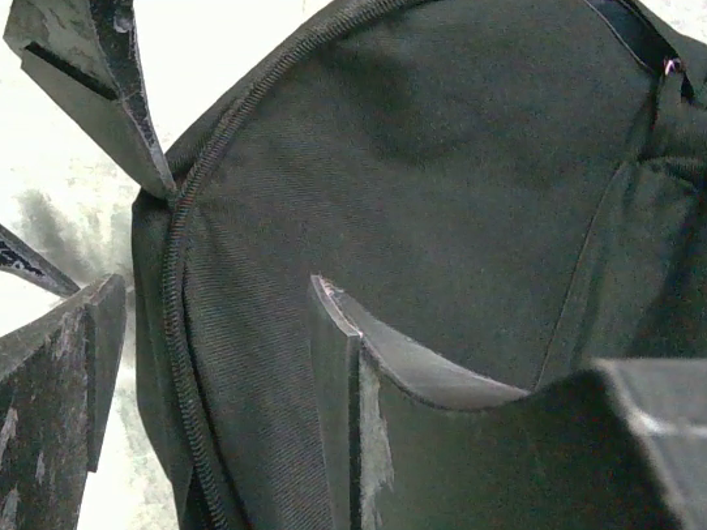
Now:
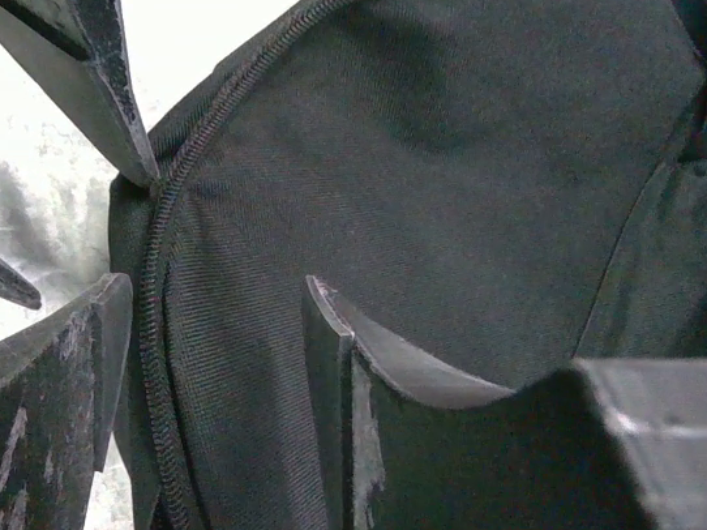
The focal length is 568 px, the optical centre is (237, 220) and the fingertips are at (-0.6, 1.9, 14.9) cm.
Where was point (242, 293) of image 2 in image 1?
[249, 292]
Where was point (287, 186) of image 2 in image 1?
[283, 197]
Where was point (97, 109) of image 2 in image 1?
[123, 136]
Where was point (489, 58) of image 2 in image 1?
[452, 79]
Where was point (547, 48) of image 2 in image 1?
[502, 69]
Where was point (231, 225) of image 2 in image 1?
[236, 232]
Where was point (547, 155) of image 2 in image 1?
[514, 161]
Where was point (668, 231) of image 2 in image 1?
[632, 224]
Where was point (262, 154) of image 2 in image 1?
[260, 172]
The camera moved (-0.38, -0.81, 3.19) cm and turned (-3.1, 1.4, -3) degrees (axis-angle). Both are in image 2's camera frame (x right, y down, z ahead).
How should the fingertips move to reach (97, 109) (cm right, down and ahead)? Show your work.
In image 1: (123, 136)
Lens distortion: small, but the parallax is too slight for a reliable depth
Depth by eye ~ 14.6 cm
Right of the camera = (x - centre x) * depth / focal length = (97 - 237) * 14.6 / 568 = -3.6 cm
Down from the camera = (y - centre y) * depth / focal length = (109 - 220) * 14.6 / 568 = -2.9 cm
From the fingertips = (right, down, depth) - fingertips = (-3.6, -2.9, 14.6) - (-0.6, 1.9, 14.9) = (-3.0, -4.8, -0.3) cm
Is that point where the fingertips would close? no
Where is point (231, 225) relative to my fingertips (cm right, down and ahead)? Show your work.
In image 1: (236, 232)
Lens distortion: small
With the camera's turn undone = (236, 232) rotated by (3.1, -1.4, 3) degrees = (222, 201)
Shift in y = 201 - 225 = -24 px
Pixels from centre = 201 - 220 = -19 px
Depth = (focal length * move down - pixels from centre * move ahead) / shift = (568 * (-0.81) - (-19) * 3.19) / (-24) = (-460.08 - (-60.61)) / (-24) = -399.47 / (-24) = 16.6 cm
Right of the camera = (x - centre x) * depth / focal length = (231 - 237) * 16.6 / 568 = -0.2 cm
Down from the camera = (y - centre y) * depth / focal length = (225 - 220) * 16.6 / 568 = 0.1 cm
From the fingertips = (right, down, depth) - fingertips = (-0.2, 0.1, 16.6) - (-0.6, 1.9, 14.9) = (0.4, -1.8, 1.7) cm
Is that point where the fingertips would close? no
